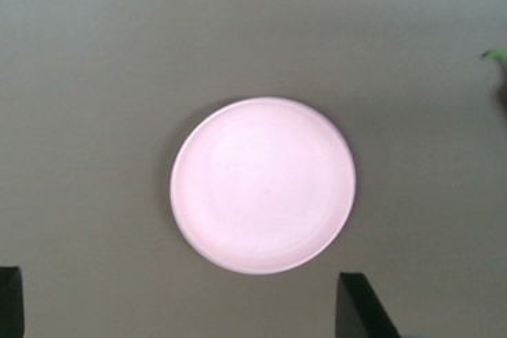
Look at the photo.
am I lined up on the pink plate at (x=262, y=184) to within 0.04 m
Write 1 for yes and 0 for no.

0

depth from camera for the pink plate at (x=262, y=184)
Answer in a sentence.

The pink plate at (x=262, y=184) lies at roughly 0.598 m from the camera.

